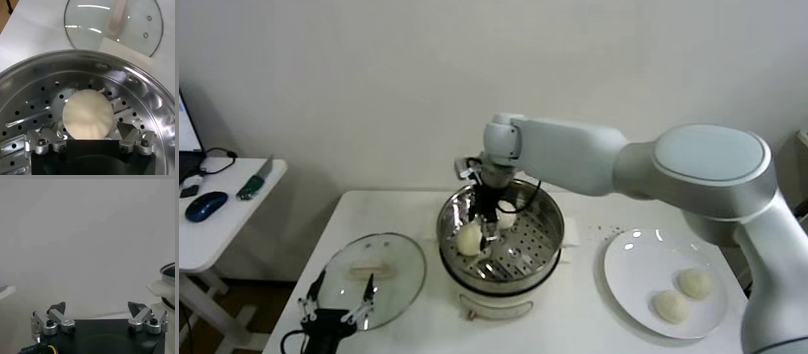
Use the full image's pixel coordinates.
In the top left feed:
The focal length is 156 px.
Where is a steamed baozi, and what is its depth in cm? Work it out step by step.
Pixel: (87, 115)
Opposite edges: (62, 114), (113, 114)
Size in pixels = 113 - 62 = 51 px
Actual size ~ 7.2 cm
Depth = focal length * actual size / size in pixels = 156 * 7.2 / 51 = 22.0 cm
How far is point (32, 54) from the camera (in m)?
0.418
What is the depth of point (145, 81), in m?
0.195
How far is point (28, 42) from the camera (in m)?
0.425
